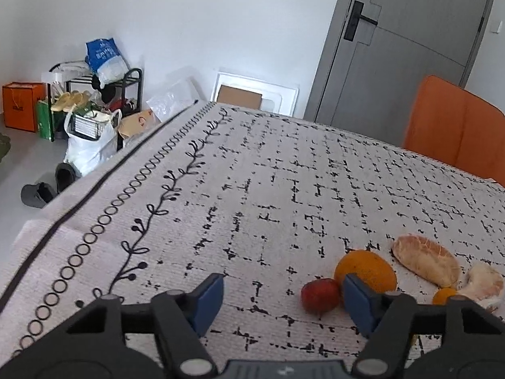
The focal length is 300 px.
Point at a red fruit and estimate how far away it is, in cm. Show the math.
Location: (320, 296)
Opposite edges: (315, 280), (326, 312)
Size in pixels = sqrt((326 - 315)^2 + (312 - 280)^2) = 34 px
Real size: about 2.0 cm
Distance from the camera = focal length * real size / size in pixels = 300 * 2.0 / 34 = 17.6 cm
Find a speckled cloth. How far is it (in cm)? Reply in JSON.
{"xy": [261, 199], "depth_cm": 26.1}
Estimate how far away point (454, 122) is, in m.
0.721
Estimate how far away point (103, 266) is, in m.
0.161
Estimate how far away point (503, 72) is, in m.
1.126
